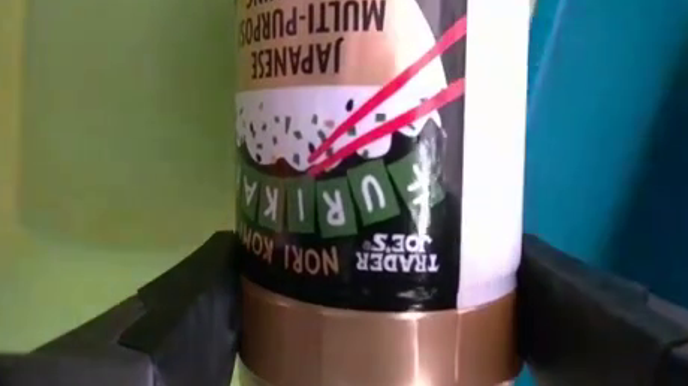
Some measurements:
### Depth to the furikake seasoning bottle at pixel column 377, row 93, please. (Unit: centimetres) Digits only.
7.7

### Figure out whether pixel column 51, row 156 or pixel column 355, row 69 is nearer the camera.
pixel column 355, row 69

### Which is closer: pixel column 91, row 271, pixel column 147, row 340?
pixel column 147, row 340

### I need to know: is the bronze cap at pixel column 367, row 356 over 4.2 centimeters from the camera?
Yes.

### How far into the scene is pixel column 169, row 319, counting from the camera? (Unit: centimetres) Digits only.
6.7

